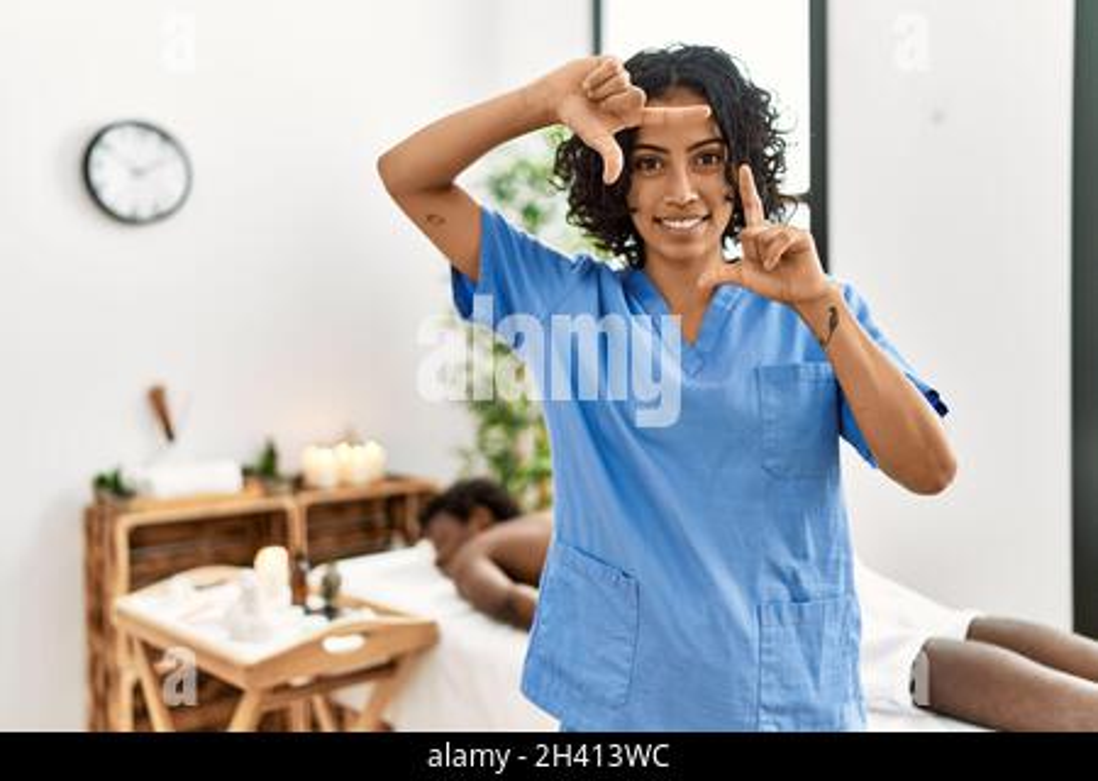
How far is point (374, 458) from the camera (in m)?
2.504
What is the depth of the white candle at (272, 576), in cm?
169.5
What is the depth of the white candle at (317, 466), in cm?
238.3
